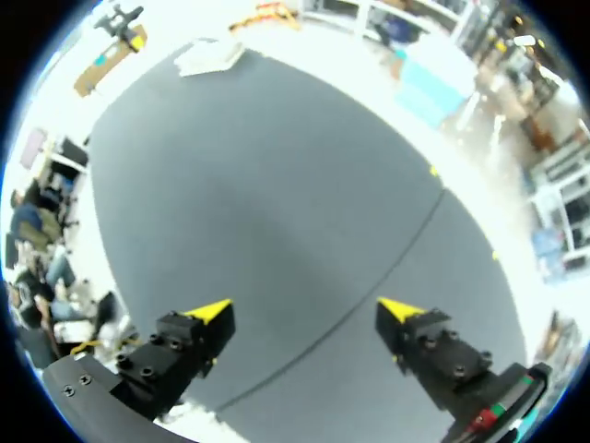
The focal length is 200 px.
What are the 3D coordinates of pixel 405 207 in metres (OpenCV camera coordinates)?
(0.183, -0.041, 0.323)

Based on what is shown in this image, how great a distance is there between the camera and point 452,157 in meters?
1.367

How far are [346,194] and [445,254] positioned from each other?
0.753 ft

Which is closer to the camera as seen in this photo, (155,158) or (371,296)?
(371,296)

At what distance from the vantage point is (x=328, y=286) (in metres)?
0.289

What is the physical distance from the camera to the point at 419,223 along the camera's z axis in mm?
318

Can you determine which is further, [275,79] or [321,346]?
[275,79]

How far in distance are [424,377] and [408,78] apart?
6.255ft

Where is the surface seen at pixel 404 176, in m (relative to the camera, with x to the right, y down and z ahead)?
(0.193, -0.103, 0.337)

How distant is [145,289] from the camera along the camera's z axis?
0.883 ft

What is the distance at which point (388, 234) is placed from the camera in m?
0.310

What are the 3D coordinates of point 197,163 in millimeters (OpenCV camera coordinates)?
(-207, -128, 327)

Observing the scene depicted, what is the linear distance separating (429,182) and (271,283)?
1.174 feet

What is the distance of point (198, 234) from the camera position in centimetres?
29.7

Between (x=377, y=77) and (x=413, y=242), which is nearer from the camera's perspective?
(x=413, y=242)

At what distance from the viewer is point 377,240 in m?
0.308

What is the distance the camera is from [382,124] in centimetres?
36.3

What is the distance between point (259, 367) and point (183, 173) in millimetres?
376

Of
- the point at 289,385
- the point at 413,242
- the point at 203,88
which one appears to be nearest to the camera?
the point at 289,385

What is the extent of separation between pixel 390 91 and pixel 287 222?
200.6 centimetres

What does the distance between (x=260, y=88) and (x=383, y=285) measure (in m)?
0.497

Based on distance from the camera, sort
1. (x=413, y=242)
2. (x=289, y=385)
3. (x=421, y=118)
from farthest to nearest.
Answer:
(x=421, y=118) → (x=413, y=242) → (x=289, y=385)

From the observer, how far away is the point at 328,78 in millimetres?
392
